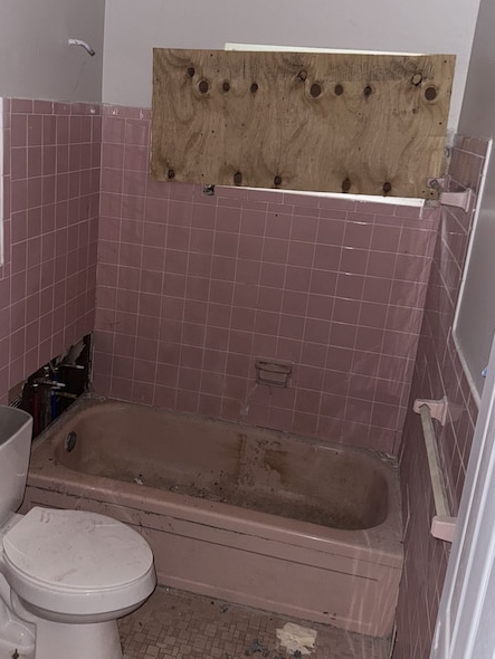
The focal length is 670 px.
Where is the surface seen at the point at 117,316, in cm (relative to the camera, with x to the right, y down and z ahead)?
(-63, -6, 321)

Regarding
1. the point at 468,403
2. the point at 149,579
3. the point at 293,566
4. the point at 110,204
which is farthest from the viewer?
the point at 110,204

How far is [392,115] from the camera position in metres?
2.70

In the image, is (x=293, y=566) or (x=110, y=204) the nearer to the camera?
(x=293, y=566)

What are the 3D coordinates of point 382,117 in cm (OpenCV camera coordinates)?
(55, -86, 270)

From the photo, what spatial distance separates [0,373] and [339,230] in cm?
150

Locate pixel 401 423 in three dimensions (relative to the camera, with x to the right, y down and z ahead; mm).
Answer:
(688, 419, 3074)

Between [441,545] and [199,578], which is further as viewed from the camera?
[199,578]

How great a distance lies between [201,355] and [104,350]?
50 cm

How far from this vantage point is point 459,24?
8.51 ft

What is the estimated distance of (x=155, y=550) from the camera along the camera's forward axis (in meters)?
2.65

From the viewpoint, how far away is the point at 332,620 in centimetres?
258

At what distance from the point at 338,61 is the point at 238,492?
1.95m

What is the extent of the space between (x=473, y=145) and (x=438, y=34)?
0.69 m

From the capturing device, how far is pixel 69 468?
9.20 feet

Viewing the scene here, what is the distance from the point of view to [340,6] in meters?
2.64

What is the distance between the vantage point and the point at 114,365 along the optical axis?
10.8ft

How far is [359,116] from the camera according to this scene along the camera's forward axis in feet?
8.93

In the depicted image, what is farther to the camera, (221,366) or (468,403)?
(221,366)

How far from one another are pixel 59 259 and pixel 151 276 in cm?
49

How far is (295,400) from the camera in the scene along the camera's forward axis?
10.3 feet

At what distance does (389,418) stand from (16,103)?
2042 mm

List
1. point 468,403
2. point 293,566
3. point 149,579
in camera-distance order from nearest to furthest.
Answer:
point 468,403 < point 149,579 < point 293,566
